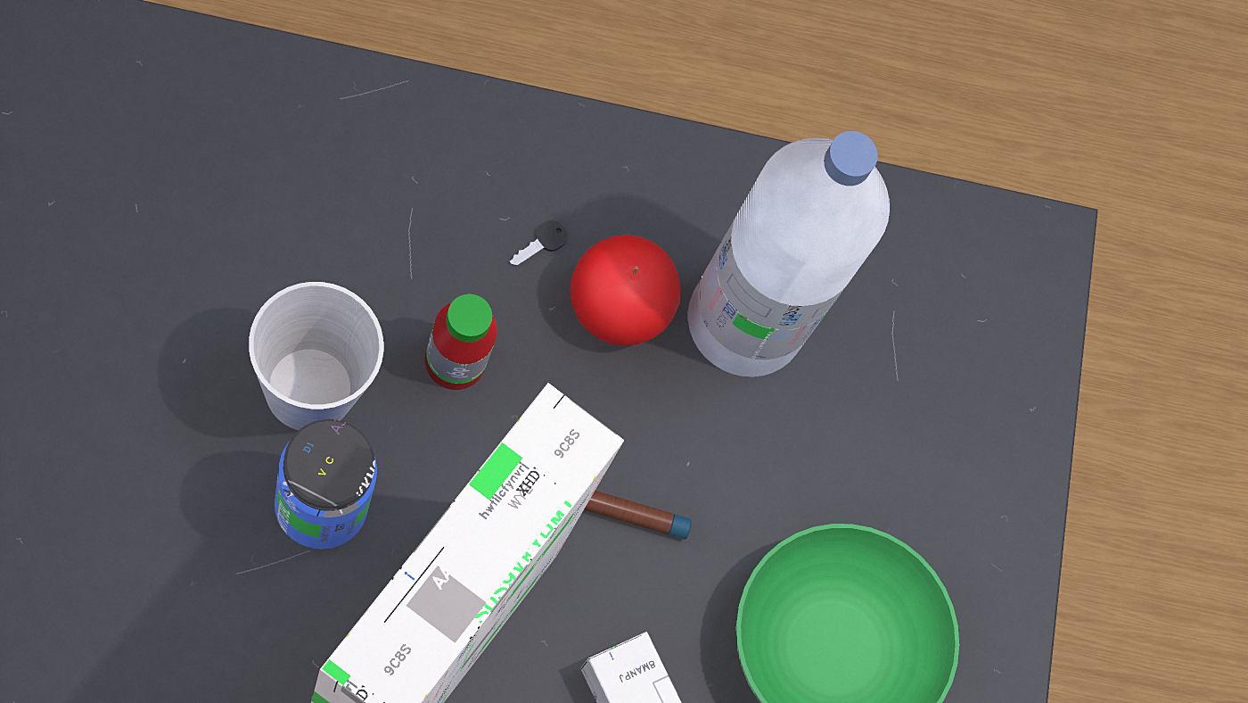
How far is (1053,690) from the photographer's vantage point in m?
2.562

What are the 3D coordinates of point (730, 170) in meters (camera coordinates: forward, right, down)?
(1.853, 0.079, -0.134)

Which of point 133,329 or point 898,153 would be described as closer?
point 133,329

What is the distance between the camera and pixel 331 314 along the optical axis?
1.702 metres

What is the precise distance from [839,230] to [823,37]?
1222mm

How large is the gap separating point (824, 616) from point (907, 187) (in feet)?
1.112

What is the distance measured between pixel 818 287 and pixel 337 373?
0.355m

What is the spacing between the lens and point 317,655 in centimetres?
168.9

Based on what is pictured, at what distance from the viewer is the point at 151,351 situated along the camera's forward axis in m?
1.737

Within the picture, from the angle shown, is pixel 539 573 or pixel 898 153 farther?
pixel 898 153

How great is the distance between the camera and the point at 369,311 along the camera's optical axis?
166.9 centimetres

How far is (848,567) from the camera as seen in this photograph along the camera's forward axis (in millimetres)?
1757

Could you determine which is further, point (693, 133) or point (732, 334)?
point (693, 133)

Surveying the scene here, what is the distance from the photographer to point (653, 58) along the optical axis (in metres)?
2.714

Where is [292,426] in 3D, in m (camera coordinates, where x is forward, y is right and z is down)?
(1.729, -0.229, 0.052)

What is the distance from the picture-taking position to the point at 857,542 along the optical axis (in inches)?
68.74

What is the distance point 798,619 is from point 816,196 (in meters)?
0.344

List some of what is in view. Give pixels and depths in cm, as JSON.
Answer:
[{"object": "cup", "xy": [315, 351], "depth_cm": 175.2}, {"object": "bottle", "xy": [789, 253], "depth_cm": 158.6}]
